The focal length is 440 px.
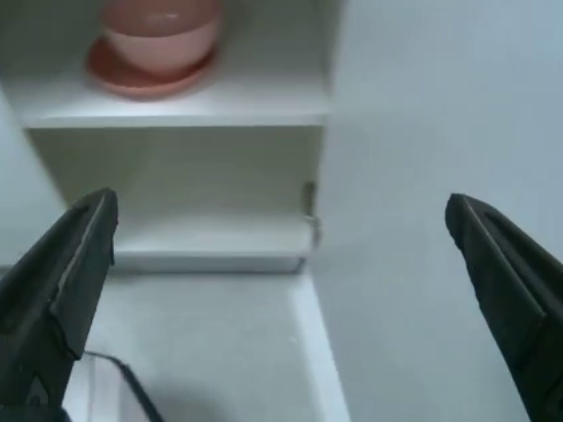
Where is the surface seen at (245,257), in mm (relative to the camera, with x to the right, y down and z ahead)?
(-60, 76, 717)

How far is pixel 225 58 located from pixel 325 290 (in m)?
0.355

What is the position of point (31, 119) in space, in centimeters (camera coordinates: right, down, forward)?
(-28.0, -10.2, 47.2)

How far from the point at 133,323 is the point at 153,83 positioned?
1.459ft

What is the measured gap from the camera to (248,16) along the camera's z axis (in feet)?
2.102

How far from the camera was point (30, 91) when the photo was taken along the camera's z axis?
0.507 m

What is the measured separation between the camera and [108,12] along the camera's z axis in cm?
51.3

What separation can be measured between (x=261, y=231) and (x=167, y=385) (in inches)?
11.51

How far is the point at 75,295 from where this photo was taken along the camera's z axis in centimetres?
9.1

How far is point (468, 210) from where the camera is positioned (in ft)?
0.381

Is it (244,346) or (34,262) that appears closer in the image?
(34,262)

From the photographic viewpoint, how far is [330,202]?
558mm

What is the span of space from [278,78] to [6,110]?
312 millimetres

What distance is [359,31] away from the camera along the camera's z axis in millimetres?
383

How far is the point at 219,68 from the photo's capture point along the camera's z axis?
55.7 cm

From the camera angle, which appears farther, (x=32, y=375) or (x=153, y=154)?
(x=153, y=154)

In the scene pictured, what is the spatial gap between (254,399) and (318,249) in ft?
0.870

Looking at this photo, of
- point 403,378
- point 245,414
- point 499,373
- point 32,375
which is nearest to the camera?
point 32,375

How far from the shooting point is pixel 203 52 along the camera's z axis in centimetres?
50.8

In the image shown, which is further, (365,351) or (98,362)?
(98,362)

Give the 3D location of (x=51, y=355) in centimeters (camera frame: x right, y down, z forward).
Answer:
(-4.4, 2.8, 8.1)

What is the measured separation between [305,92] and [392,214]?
0.747 ft

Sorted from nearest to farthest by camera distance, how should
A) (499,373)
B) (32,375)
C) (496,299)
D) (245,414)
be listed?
(32,375) < (496,299) < (499,373) < (245,414)
